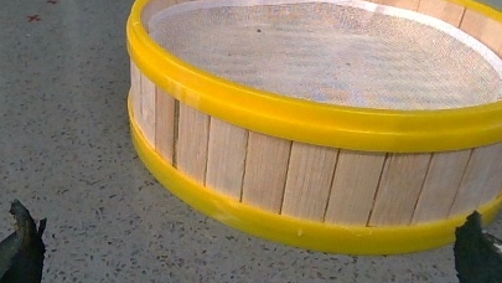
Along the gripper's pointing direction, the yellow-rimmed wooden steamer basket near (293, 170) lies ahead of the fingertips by 83 millimeters.
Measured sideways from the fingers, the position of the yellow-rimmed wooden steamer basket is 27 millimeters to the right.
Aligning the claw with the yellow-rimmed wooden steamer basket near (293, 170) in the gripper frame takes 27 millimeters to the right and 38 millimeters down.
